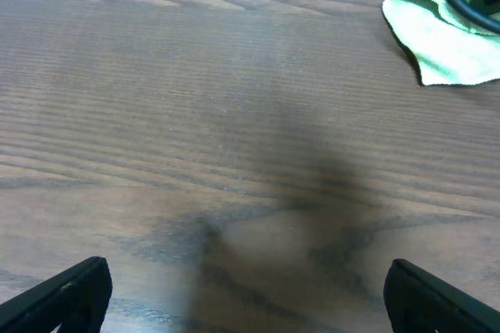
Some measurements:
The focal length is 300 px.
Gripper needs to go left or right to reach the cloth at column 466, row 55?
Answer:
The answer is right.
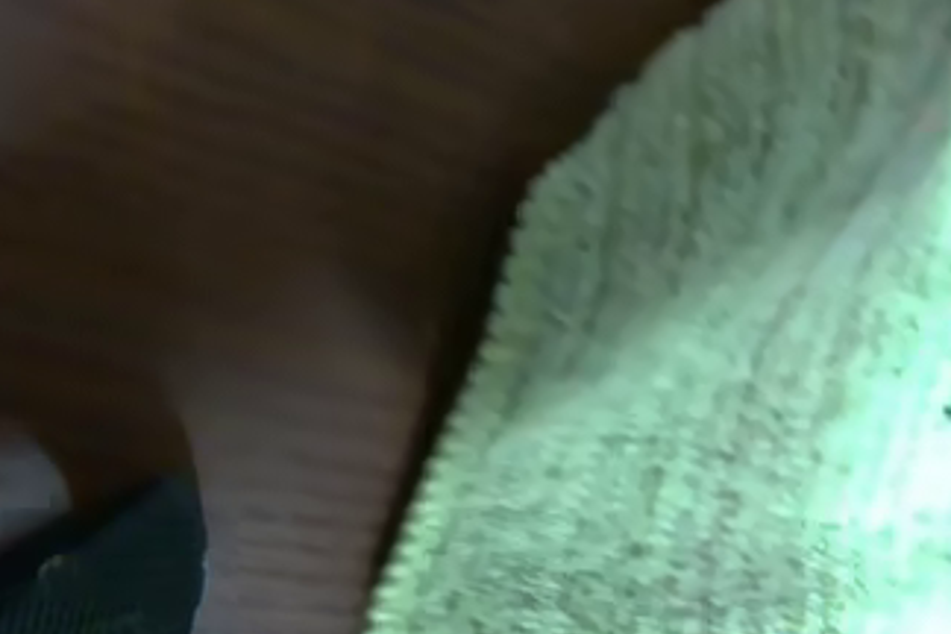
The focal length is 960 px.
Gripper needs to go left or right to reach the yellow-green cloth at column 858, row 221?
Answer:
The answer is right.
